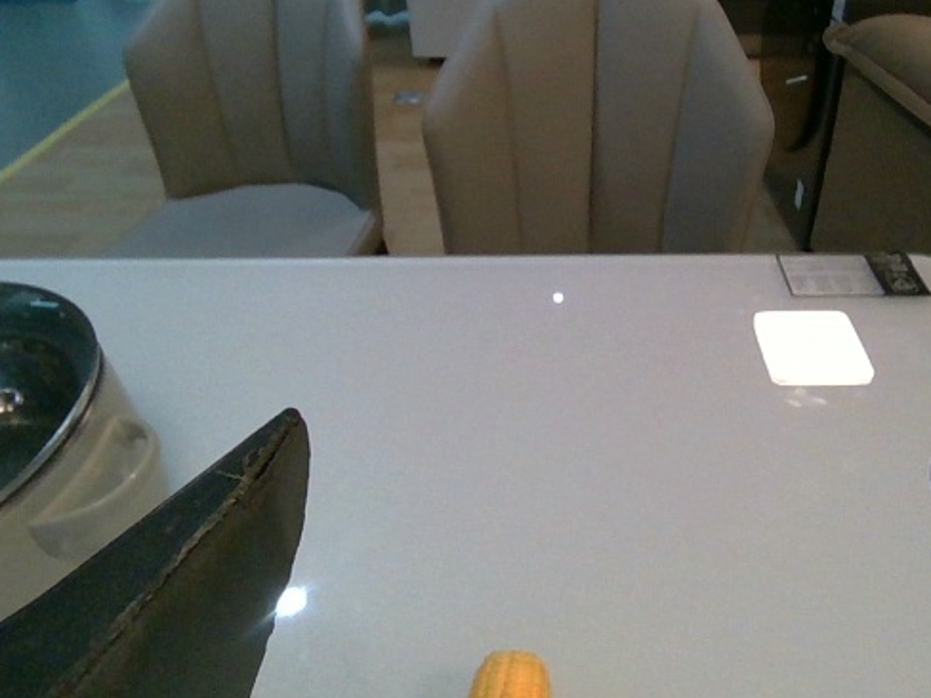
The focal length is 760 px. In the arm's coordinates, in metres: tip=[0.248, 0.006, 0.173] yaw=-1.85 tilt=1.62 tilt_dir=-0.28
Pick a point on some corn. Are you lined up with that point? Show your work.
Corn: at (508, 691)
Going straight down, the gripper lands: below the image
Error right in the image ≈ -0.037 m
Error up in the image ≈ 0.152 m
Image right, in the arm's axes = (cos(yaw), sin(yaw)) = (cos(-1.85), sin(-1.85)) = (-0.276, -0.961)
Image up, in the arm's axes = (-sin(yaw), cos(yaw)) = (0.961, -0.276)
Move = error right * image right + error up * image up = -0.037 * (-0.276, -0.961) + 0.152 * (0.961, -0.276) = (0.156, -0.006) m
Target = tip + move = (0.248, 0.006) + (0.156, -0.006) = (0.404, 0.000) m
Length of the move = sqrt(0.156^2 + (-0.006)^2) = 0.156 m
Lined up (within 0.02 m)? 0.156 >= 0.02, so no
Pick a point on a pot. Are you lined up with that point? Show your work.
Pot: at (54, 468)
Going straight down, the gripper lands: below the image
Error right in the image ≈ -0.262 m
Error up in the image ≈ 0.208 m
Image right, in the arm's axes = (cos(yaw), sin(yaw)) = (cos(-1.85), sin(-1.85)) = (-0.276, -0.961)
Image up, in the arm's axes = (-sin(yaw), cos(yaw)) = (0.961, -0.276)
Move = error right * image right + error up * image up = -0.262 * (-0.276, -0.961) + 0.208 * (0.961, -0.276) = (0.272, 0.194) m
Target = tip + move = (0.248, 0.006) + (0.272, 0.194) = (0.520, 0.200) m
Length of the move = sqrt(0.272^2 + 0.194^2) = 0.334 m
Lined up (within 0.02 m)? 0.334 >= 0.02, so no
